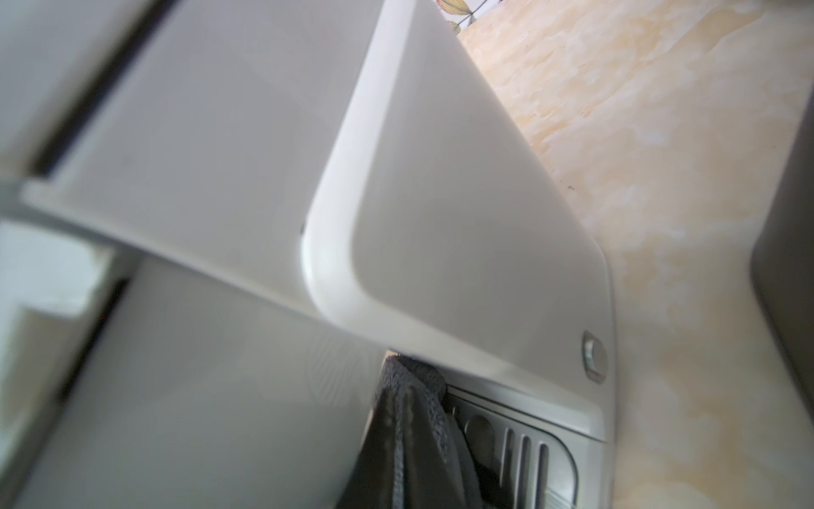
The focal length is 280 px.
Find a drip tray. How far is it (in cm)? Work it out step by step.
Pixel: (530, 460)
Edge pixels: (488, 467), (537, 429)
Apparent size = √((537 - 488)² + (467 - 429)²) = 62 px
Real size ≈ 3.4 cm
Depth = focal length · real size / apparent size = 280 · 3.4 / 62 = 15.4 cm
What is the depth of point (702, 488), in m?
0.126
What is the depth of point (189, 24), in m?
0.046
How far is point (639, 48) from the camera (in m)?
0.225
